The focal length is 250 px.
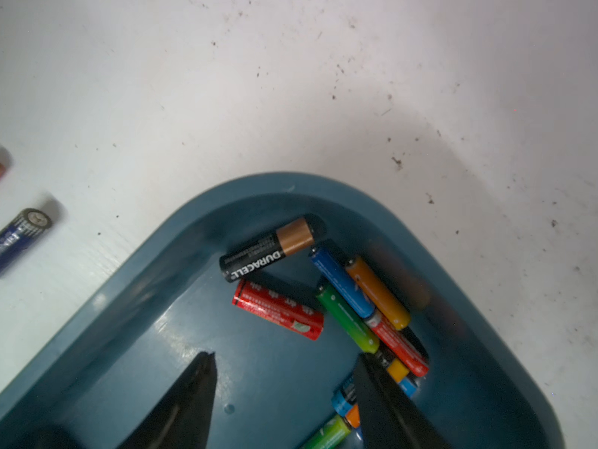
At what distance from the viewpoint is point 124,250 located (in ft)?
0.411

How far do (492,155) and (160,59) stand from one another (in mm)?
175

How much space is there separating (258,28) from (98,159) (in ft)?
0.326

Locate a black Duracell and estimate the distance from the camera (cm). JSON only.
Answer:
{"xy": [269, 249], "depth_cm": 12.5}

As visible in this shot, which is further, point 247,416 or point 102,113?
point 247,416

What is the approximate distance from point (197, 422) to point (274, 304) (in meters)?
0.059

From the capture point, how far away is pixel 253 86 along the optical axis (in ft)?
0.403

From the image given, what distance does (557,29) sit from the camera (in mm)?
137

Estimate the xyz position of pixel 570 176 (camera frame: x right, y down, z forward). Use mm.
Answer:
(146, -24, 148)

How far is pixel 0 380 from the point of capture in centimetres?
12.7

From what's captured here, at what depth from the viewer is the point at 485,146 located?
0.462 feet

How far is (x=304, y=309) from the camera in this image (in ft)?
0.441

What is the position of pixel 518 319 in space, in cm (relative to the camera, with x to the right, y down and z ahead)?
(12.6, 5.1, 15.7)

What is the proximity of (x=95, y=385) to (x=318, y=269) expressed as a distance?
139 millimetres

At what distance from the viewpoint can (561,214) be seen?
0.151 metres

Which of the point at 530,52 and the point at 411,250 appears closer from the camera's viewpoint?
the point at 411,250

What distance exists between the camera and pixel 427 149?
0.452 feet

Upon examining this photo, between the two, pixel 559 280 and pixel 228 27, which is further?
pixel 559 280
